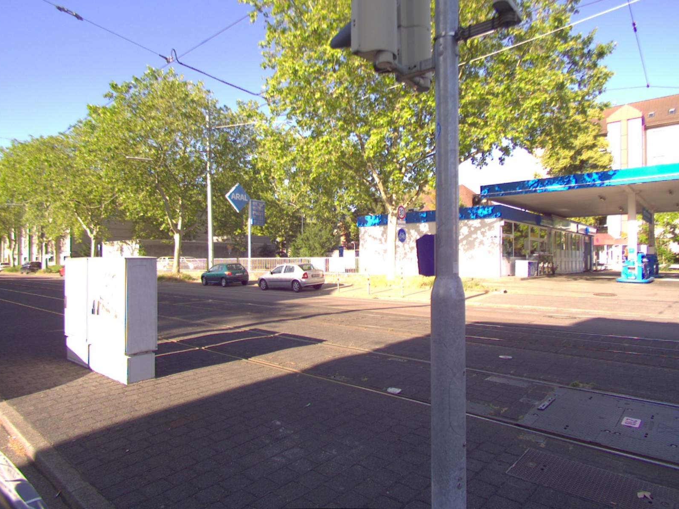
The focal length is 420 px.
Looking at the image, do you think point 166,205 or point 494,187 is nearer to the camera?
point 494,187

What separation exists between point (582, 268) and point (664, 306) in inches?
1087

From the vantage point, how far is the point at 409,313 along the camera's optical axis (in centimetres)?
1122

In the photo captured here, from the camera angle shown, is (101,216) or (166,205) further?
(101,216)

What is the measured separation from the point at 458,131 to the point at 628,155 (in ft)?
194

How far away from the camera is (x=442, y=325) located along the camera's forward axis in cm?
865

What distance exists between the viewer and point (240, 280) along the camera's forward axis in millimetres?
25825

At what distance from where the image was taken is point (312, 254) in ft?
105

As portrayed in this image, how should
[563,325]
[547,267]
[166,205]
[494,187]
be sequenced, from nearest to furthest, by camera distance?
[563,325], [494,187], [547,267], [166,205]

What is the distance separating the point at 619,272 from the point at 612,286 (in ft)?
83.5

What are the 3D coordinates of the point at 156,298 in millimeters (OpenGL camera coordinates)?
(-2136, -499, -4928)

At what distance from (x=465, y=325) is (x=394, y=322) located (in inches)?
56.0

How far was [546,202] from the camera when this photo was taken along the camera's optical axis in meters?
25.5

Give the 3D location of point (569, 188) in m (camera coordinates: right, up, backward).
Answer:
(11.04, 3.10, -20.43)

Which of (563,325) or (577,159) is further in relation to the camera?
(577,159)

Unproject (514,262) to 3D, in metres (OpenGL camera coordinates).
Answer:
(10.07, -0.47, -24.49)

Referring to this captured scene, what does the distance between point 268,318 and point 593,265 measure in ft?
136

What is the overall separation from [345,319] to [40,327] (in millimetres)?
6445

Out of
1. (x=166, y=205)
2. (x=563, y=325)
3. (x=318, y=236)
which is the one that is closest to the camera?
(x=563, y=325)

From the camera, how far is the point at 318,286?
871 inches

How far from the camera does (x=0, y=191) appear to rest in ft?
160

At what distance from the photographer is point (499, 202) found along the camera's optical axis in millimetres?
25182

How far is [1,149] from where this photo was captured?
60.3 m
